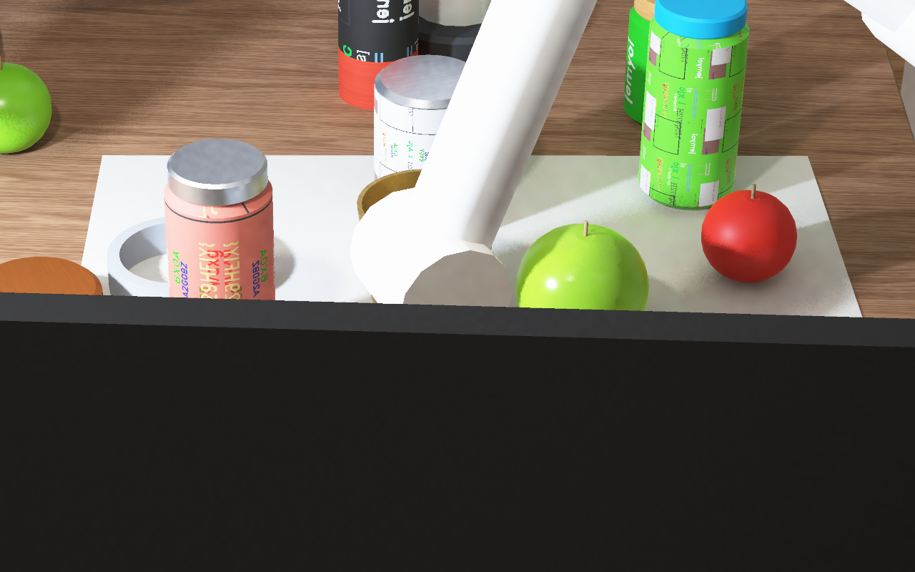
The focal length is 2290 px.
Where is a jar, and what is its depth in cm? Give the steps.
Position in the image: (693, 101)
Opposite edges: (644, 99), (741, 106)
Span in pixels = sqrt((741 - 644)^2 + (106 - 99)^2) = 97 px
Real span: about 6.6 cm
Distance = focal length * real span / span in pixels = 2290 * 6.6 / 97 = 155.8 cm
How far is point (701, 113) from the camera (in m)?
1.550
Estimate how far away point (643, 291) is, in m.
1.416
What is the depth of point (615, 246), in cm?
141.2
